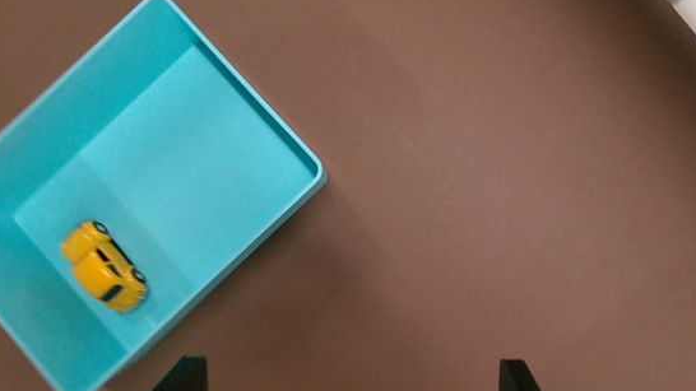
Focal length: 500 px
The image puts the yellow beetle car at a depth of 51.4 centimeters.
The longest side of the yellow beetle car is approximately 10.6 centimeters.
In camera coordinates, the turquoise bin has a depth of 55.6 centimeters.
